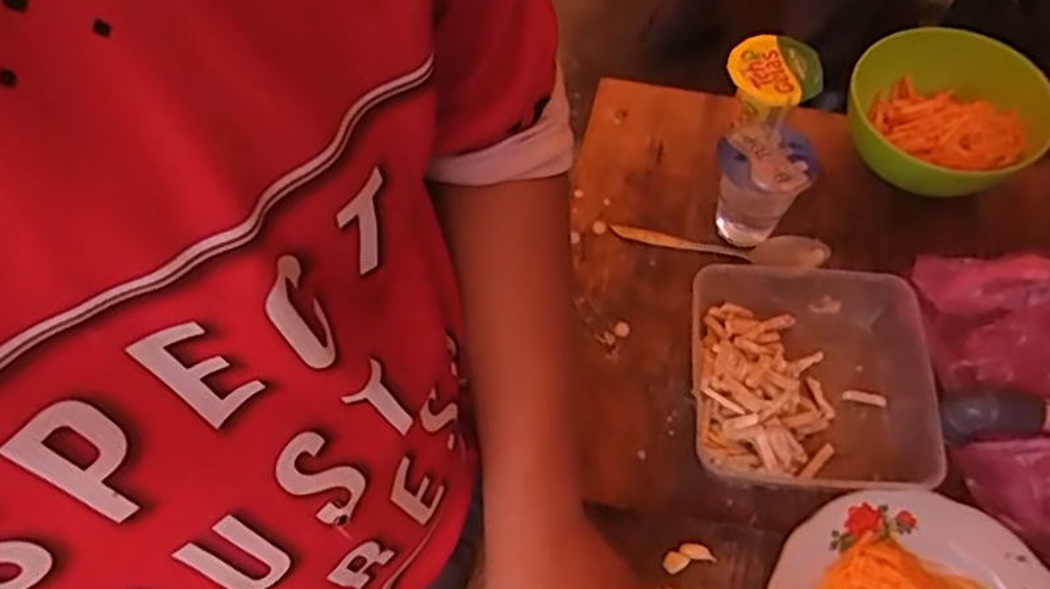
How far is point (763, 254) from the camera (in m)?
0.604
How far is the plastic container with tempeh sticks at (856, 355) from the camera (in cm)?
54.1
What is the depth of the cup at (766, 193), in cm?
59.5
